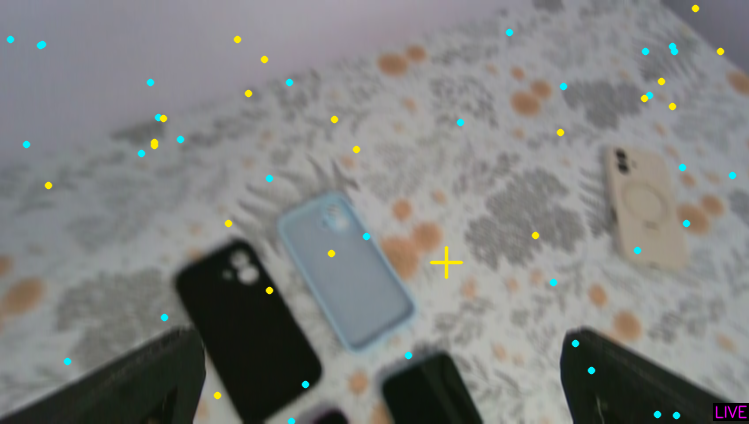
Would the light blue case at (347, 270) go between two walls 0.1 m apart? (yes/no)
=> Yes
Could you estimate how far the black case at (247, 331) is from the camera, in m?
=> 0.333
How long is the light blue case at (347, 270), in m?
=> 0.155
